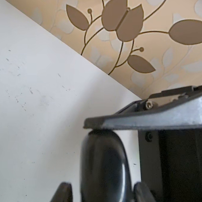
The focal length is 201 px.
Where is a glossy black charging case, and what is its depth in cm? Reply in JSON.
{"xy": [104, 180], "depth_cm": 7.3}
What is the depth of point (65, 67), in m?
0.630
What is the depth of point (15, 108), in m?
0.433
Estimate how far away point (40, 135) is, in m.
0.421
